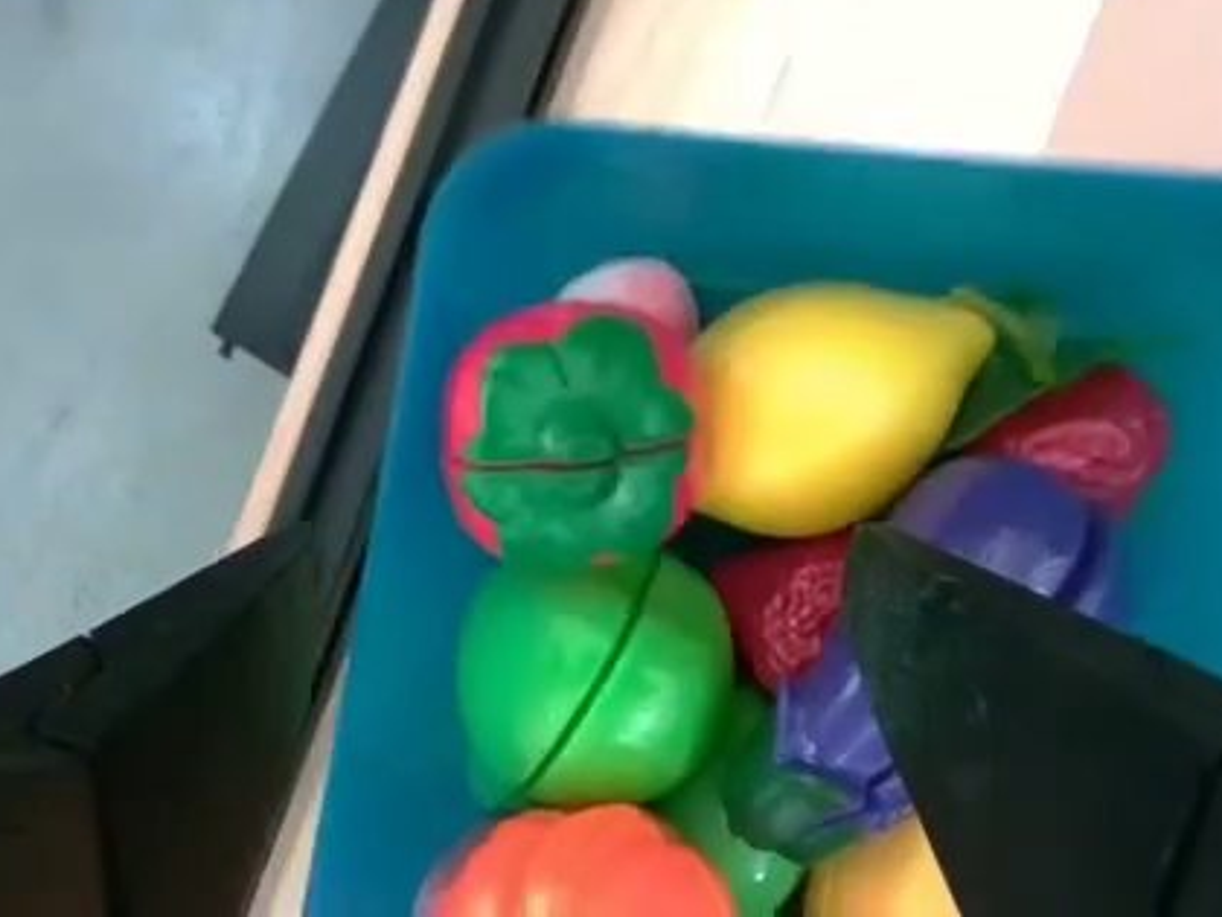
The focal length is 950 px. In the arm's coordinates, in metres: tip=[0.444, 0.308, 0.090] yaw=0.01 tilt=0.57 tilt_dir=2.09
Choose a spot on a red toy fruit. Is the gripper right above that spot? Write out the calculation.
Red toy fruit: pixel (571, 388)
Where the gripper would land: (646, 559)
Error right in the image: about -0.008 m
Error up in the image: about 0.025 m
Image right, in the arm's axes = (cos(yaw), sin(yaw)) = (cos(0.01), sin(0.01)) = (1.000, 0.010)
Image up, in the arm's axes = (-sin(yaw), cos(yaw)) = (-0.010, 1.000)
Move = error right * image right + error up * image up = -0.008 * (1.000, 0.010) + 0.025 * (-0.010, 1.000) = (-0.008, 0.025) m
Goal = tip + move = (0.444, 0.308) + (-0.008, 0.025) = (0.436, 0.333) m
Length of the move = sqrt((-0.008)^2 + 0.025^2) = 0.026 m
Lined up (within 0.02 m)? 0.026 >= 0.02, so no
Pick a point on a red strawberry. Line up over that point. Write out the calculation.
Red strawberry: pixel (1089, 432)
Where the gripper would land: (646, 559)
Error right in the image: about 0.065 m
Error up in the image: about 0.018 m
Image right, in the arm's axes = (cos(yaw), sin(yaw)) = (cos(0.01), sin(0.01)) = (1.000, 0.010)
Image up, in the arm's axes = (-sin(yaw), cos(yaw)) = (-0.010, 1.000)
Move = error right * image right + error up * image up = 0.065 * (1.000, 0.010) + 0.018 * (-0.010, 1.000) = (0.065, 0.019) m
Goal = tip + move = (0.444, 0.308) + (0.065, 0.019) = (0.509, 0.327) m
Length of the move = sqrt(0.065^2 + 0.019^2) = 0.068 m
Already lined up (within 0.02 m)? 0.068 >= 0.02, so no
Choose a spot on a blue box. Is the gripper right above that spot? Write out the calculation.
Blue box: pixel (1211, 266)
Where the gripper would land: (646, 559)
Error right in the image: about 0.077 m
Error up in the image: about 0.039 m
Image right, in the arm's axes = (cos(yaw), sin(yaw)) = (cos(0.01), sin(0.01)) = (1.000, 0.010)
Image up, in the arm's axes = (-sin(yaw), cos(yaw)) = (-0.010, 1.000)
Move = error right * image right + error up * image up = 0.077 * (1.000, 0.010) + 0.039 * (-0.010, 1.000) = (0.077, 0.040) m
Goal = tip + move = (0.444, 0.308) + (0.077, 0.040) = (0.521, 0.348) m
Length of the move = sqrt(0.077^2 + 0.040^2) = 0.087 m
Lined up (within 0.02 m)? 0.087 >= 0.02, so no
